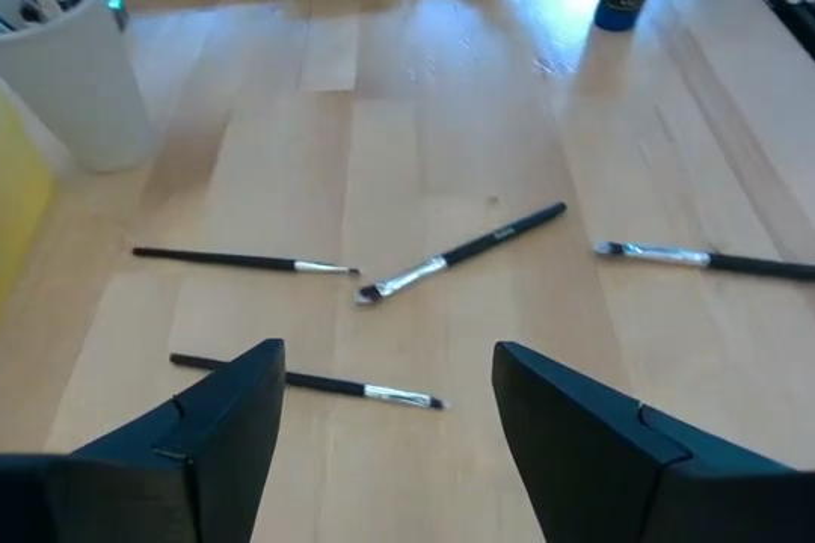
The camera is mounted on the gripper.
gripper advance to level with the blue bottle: 331 mm
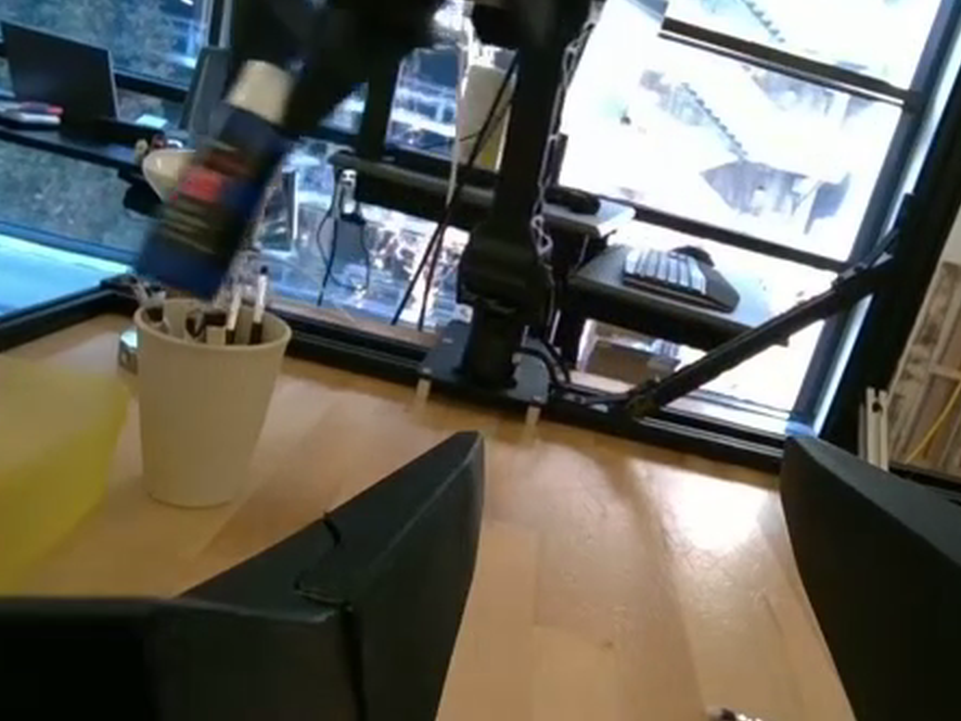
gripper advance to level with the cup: 256 mm
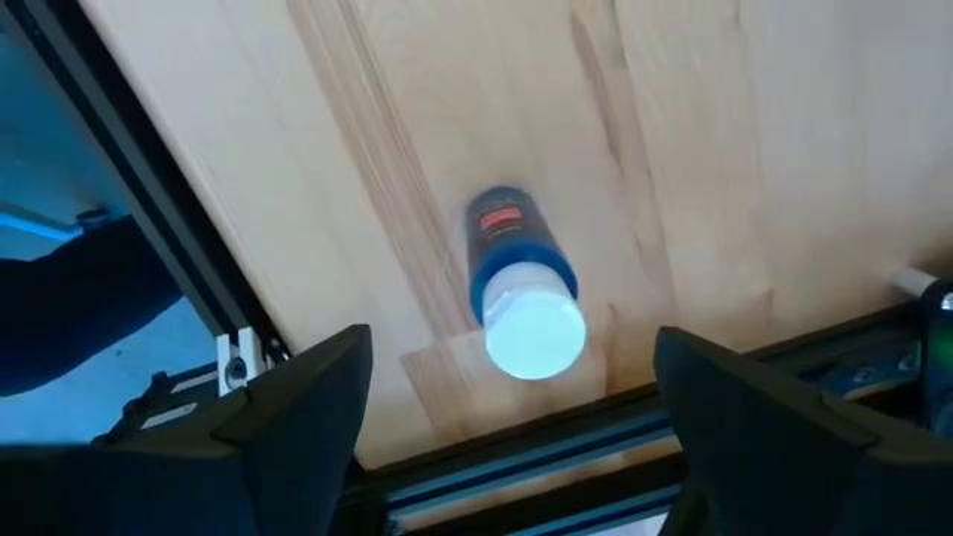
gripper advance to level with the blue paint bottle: 20 mm
